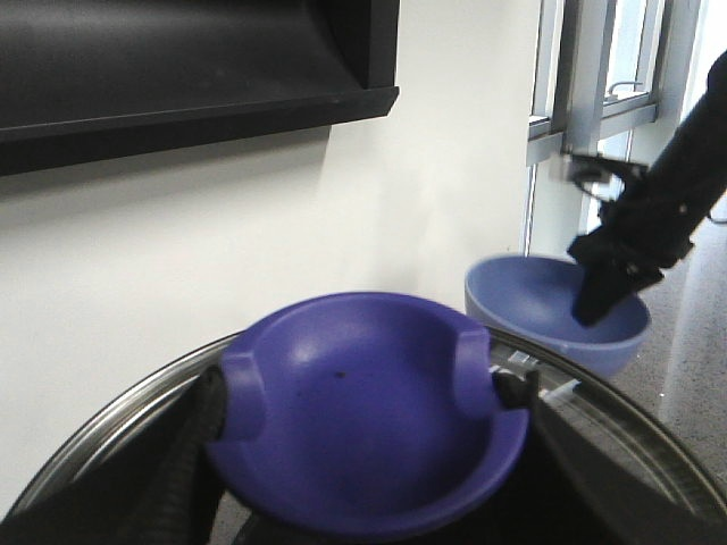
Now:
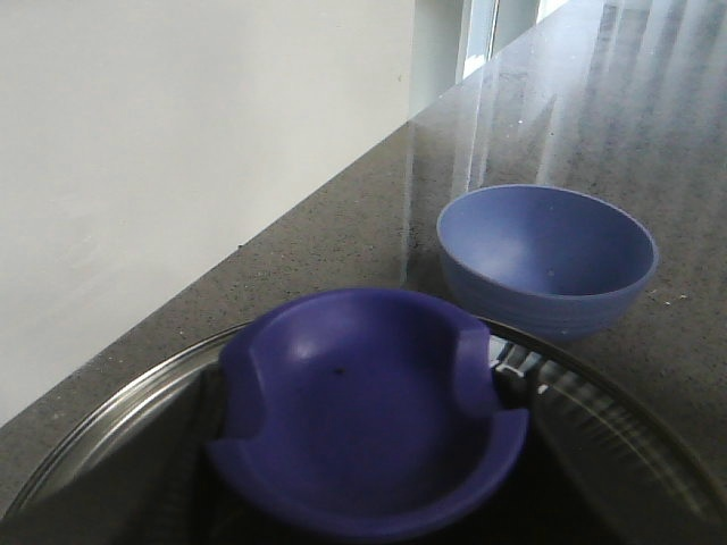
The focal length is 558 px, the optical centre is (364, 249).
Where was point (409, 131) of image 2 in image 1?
hidden
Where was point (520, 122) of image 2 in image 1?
hidden
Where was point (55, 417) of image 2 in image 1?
hidden
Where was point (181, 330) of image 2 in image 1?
hidden
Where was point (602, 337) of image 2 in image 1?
hidden
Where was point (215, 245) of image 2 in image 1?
hidden
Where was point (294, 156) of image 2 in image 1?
hidden
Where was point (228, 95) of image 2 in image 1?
[365, 270]
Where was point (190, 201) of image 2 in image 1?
hidden
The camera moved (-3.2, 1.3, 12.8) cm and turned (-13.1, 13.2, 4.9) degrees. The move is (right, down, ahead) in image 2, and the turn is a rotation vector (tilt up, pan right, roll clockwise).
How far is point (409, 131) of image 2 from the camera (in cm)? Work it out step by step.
In image 1: hidden, so can't triangulate
Depth by eye ≈ 71.7 cm
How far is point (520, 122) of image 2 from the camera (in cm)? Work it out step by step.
In image 1: hidden, so can't triangulate
Depth by eye ≈ 74.5 cm
